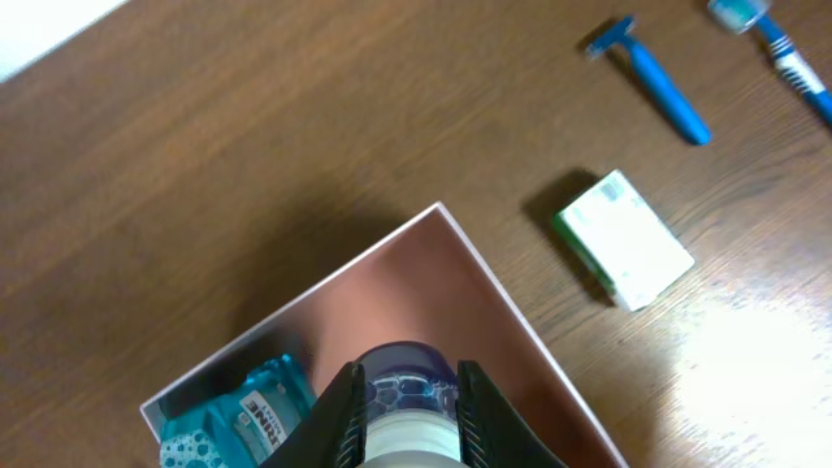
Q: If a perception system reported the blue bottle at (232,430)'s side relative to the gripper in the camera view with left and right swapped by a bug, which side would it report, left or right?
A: right
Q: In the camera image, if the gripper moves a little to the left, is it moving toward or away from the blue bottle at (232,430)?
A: toward
